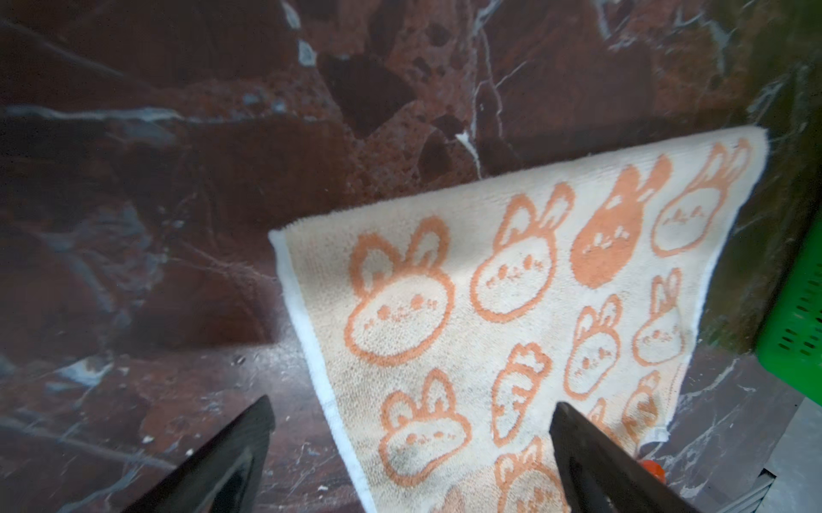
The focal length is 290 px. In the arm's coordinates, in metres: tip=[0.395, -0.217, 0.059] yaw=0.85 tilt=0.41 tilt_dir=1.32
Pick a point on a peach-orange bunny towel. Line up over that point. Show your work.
Peach-orange bunny towel: at (486, 300)
Spot straight below the gripper: (376, 355)
Offset right in the image ≈ 0.055 m
Offset up in the image ≈ 0.016 m
Image right, in the arm's axes = (cos(yaw), sin(yaw)) = (cos(0.85), sin(0.85)) = (0.660, 0.751)
Image up, in the arm's axes = (-sin(yaw), cos(yaw)) = (-0.751, 0.660)
Move = offset right × image right + offset up × image up = 0.055 × (0.660, 0.751) + 0.016 × (-0.751, 0.660) = (0.024, 0.052) m
Target = tip + move = (0.395, -0.217) + (0.024, 0.052) = (0.419, -0.165) m
Length of the move = √(0.024² + 0.052²) = 0.057 m
Lined up before the move (within 0.02 m)? 0.057 ≥ 0.02, so no
